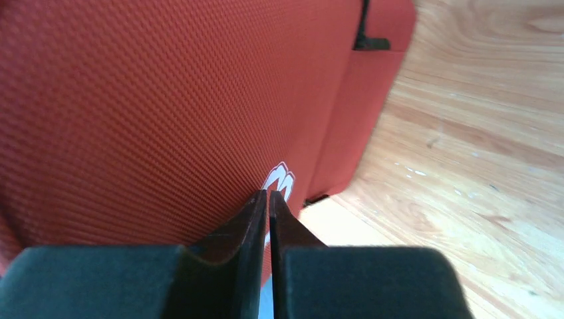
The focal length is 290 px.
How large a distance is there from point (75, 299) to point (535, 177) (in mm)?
293

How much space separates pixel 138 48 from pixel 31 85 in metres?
0.03

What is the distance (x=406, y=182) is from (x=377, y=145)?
0.05 metres

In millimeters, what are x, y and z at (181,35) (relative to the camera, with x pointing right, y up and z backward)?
(-30, 38, -87)

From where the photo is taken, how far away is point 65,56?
6.8 centimetres

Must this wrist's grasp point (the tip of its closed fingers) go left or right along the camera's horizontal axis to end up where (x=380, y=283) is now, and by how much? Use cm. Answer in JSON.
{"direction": "right", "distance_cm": 1.7}

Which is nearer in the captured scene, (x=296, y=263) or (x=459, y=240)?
(x=296, y=263)

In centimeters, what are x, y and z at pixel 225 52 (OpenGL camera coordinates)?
(-1.9, 3.8, -10.2)

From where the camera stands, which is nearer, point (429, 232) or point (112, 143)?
point (112, 143)

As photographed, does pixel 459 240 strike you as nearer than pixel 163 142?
No

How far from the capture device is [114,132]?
0.266 ft

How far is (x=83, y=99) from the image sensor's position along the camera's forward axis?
0.242ft

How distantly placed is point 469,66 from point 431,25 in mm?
50

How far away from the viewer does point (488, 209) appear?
252 millimetres

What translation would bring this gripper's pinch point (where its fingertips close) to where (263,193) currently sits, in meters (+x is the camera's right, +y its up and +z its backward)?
(-0.001, 0.003, 0.014)

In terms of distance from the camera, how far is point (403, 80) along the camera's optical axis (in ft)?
0.94

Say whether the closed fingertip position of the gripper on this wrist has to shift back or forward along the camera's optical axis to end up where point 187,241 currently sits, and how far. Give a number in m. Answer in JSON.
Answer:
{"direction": "back", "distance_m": 0.030}

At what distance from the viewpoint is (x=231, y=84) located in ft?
0.36

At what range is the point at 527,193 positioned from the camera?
228 millimetres

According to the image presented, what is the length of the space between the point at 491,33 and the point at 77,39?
27.4 centimetres

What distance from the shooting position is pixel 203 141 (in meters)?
0.11

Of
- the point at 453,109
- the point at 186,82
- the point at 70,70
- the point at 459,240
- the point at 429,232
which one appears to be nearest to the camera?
the point at 70,70

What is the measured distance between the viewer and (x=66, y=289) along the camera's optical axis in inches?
1.20

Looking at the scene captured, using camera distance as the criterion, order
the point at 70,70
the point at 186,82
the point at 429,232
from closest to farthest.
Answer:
1. the point at 70,70
2. the point at 186,82
3. the point at 429,232

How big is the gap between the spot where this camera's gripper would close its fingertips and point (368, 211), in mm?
243

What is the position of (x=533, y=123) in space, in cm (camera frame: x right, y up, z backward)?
(19.4, 2.6, -21.6)
